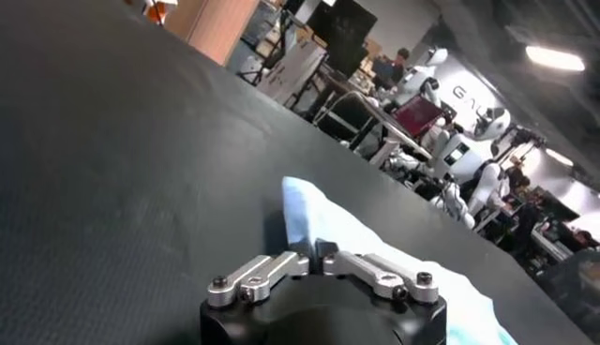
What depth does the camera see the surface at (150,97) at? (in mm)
About 304 mm from the camera.
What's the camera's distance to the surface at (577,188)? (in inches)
The surface at (577,188) sits about 196.7 in away.
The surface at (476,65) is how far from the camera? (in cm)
I'd estimate 544.9 cm.
